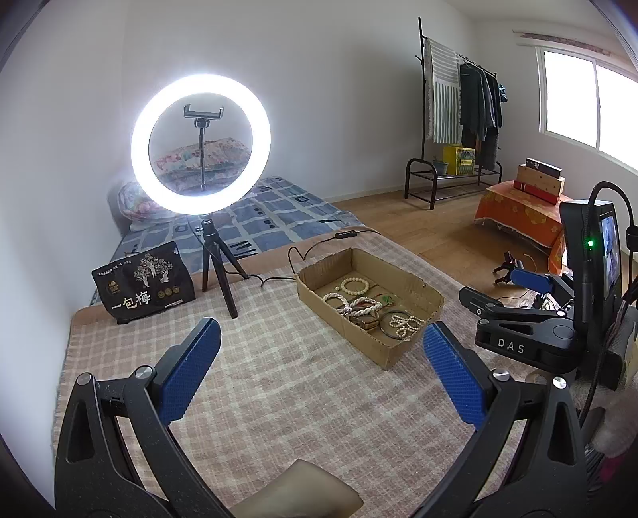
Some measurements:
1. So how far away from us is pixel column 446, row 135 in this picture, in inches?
68.6
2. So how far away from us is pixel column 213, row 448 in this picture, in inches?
9.1
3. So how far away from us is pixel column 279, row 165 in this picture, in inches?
65.8
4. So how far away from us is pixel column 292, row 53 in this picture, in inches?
51.3
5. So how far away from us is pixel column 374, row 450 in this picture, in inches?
9.3
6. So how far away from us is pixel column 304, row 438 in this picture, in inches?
10.1
